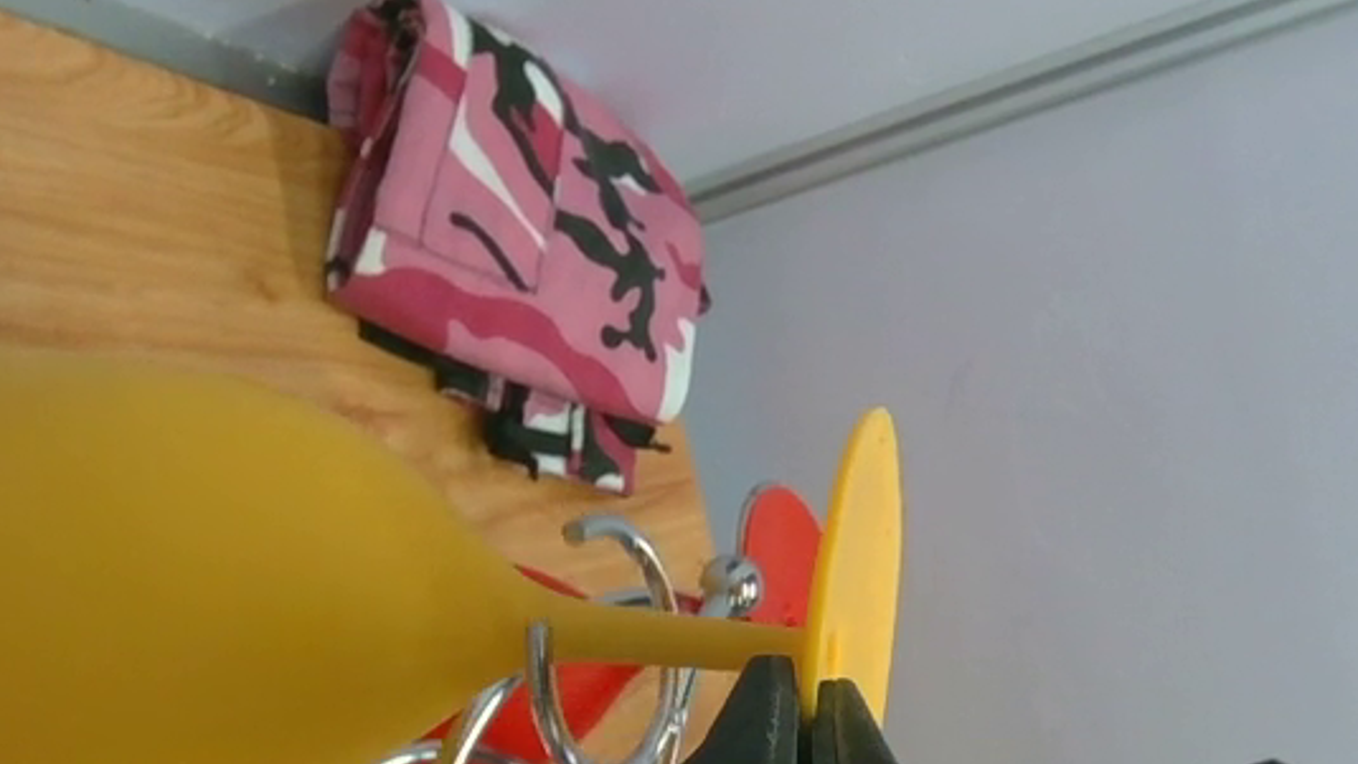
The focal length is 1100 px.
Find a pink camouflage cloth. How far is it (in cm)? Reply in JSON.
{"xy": [514, 267], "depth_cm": 54.9}
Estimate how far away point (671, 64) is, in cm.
64.6
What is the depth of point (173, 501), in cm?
11.6
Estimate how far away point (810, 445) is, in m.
0.885
